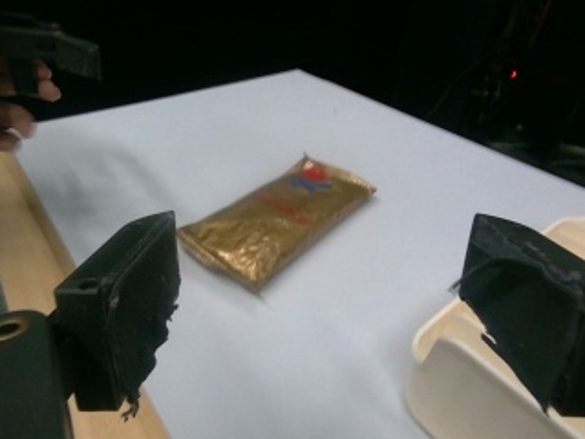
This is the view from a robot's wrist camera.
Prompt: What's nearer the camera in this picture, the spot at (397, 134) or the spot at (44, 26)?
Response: The spot at (44, 26)

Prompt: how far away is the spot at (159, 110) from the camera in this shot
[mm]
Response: 580mm

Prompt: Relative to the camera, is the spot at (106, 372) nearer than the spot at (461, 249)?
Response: Yes

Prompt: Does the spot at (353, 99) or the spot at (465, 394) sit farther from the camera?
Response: The spot at (353, 99)

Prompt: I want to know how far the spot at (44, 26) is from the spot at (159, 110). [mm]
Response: 282mm

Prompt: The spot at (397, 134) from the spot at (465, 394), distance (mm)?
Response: 429mm

